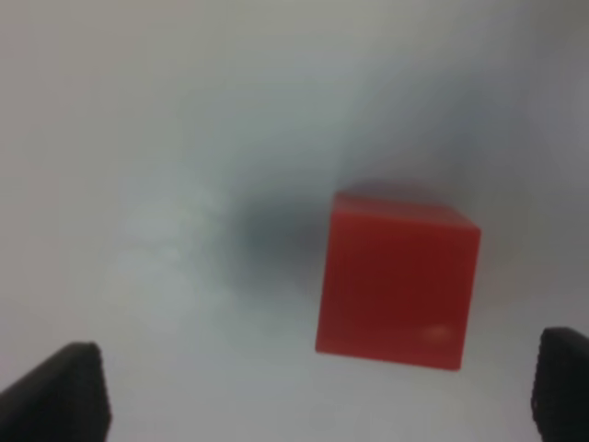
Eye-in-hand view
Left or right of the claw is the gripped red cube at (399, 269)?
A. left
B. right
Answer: B
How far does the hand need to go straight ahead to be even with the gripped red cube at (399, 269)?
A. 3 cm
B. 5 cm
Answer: A
